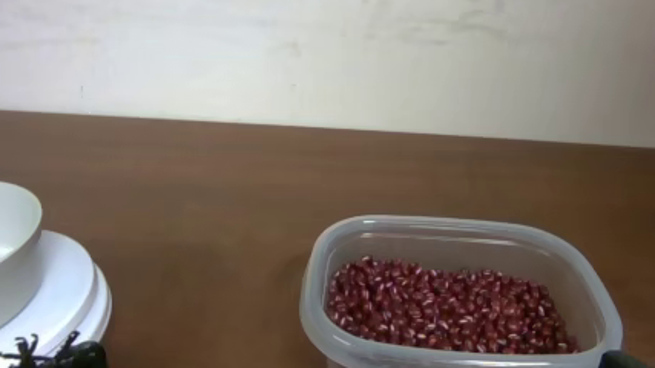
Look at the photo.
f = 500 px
how far away is point (365,247) from the camera in this shot
Measure in inches. Answer in a sentence.
Answer:
The depth at point (365,247) is 12.3 inches.
What distance is point (279,367) from the camera at? Measure in inches. Answer in a sentence.
Answer:
As far as I can tell, point (279,367) is 12.0 inches from the camera.
Checking: how far is point (618,203) from my camera right now? Measure in inches. Answer in a sentence.
Answer:
From the lens, point (618,203) is about 19.0 inches away.
